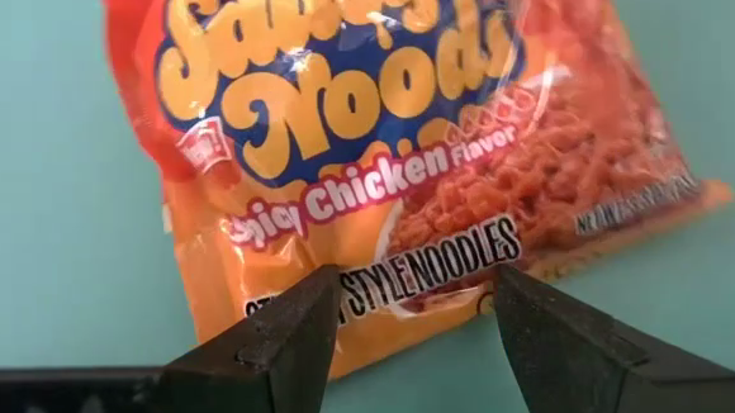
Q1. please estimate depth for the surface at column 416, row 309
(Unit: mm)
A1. Approximately 105 mm

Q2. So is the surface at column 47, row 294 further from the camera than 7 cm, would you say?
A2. Yep

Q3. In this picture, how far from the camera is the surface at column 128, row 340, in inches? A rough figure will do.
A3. Approximately 5 in

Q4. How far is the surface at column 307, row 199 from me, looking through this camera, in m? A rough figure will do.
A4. Approximately 0.10 m

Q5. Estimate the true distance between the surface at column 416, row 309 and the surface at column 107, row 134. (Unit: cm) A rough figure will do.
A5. Approximately 12 cm

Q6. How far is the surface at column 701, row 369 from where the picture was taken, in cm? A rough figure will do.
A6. Approximately 5 cm

